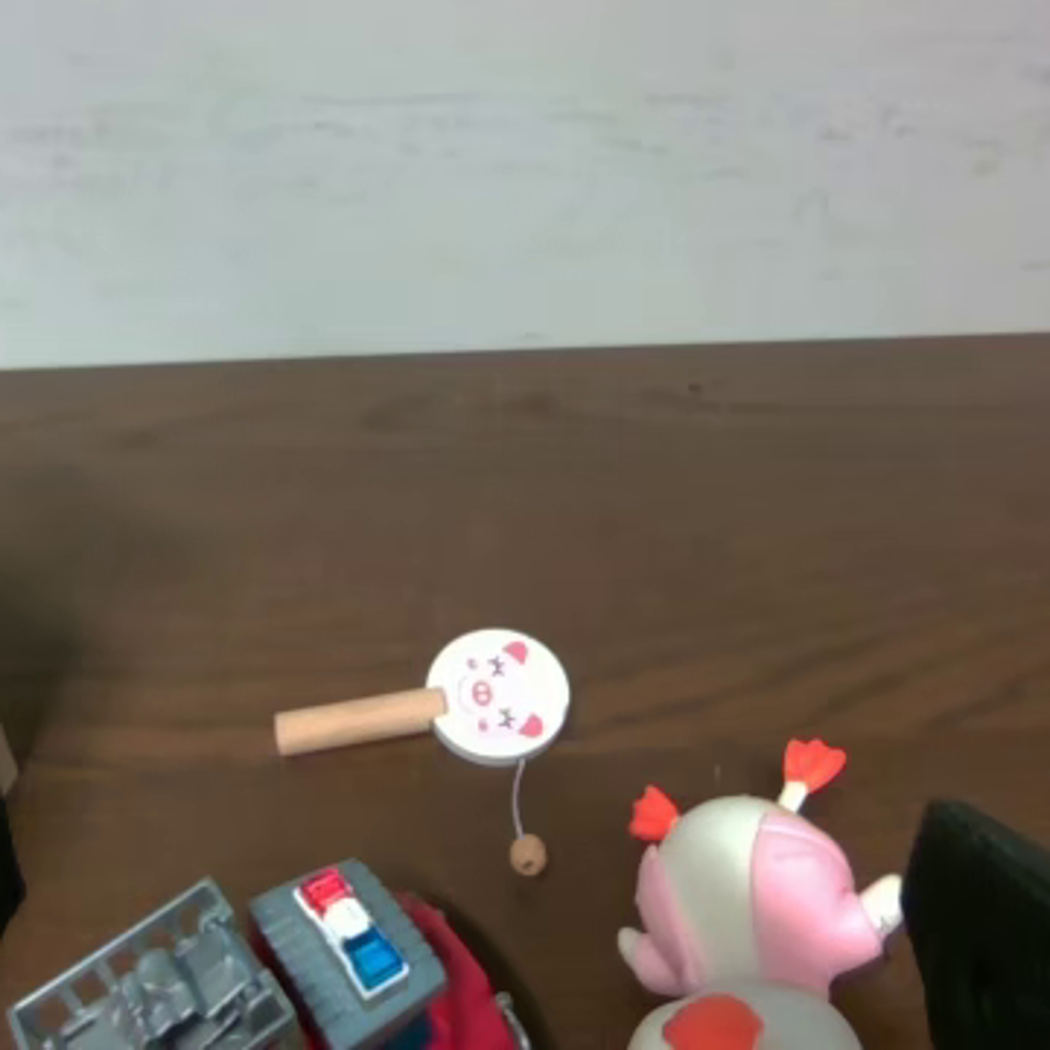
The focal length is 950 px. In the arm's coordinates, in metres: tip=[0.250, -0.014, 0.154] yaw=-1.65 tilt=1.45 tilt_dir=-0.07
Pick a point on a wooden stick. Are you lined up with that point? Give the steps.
Wooden stick: at (386, 716)
Spot straight below the gripper: below the picture
Error right in the picture ≈ -0.031 m
Error up in the picture ≈ 0.179 m
Picture right, in the arm's axes = (cos(yaw), sin(yaw)) = (cos(-1.65), sin(-1.65)) = (-0.079, -0.997)
Picture up, in the arm's axes = (-sin(yaw), cos(yaw)) = (0.997, -0.079)
Move = error right * picture right + error up * picture up = -0.031 * (-0.079, -0.997) + 0.179 * (0.997, -0.079) = (0.181, 0.017) m
New position = tip + move = (0.250, -0.014) + (0.181, 0.017) = (0.431, 0.003) m
Length of the move = sqrt(0.181^2 + 0.017^2) = 0.182 m
Lined up (within 0.02 m)? 0.182 >= 0.02, so no
